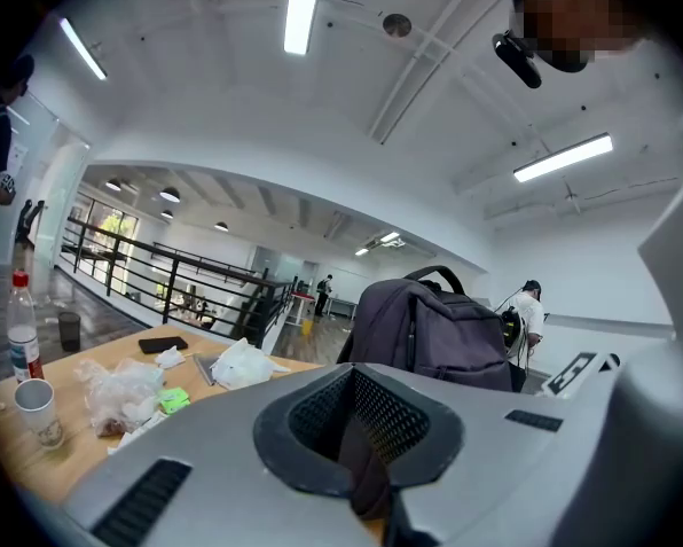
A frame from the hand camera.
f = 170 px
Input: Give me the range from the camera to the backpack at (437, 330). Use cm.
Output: 21.8 centimetres
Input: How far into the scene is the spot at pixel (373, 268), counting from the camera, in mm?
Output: 5233 millimetres
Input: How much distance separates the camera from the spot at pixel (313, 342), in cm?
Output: 310.8 centimetres
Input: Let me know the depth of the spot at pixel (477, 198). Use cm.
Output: 252.1 centimetres
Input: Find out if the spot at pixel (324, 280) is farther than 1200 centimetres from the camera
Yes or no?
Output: No
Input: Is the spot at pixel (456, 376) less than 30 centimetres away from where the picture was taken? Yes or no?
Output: Yes
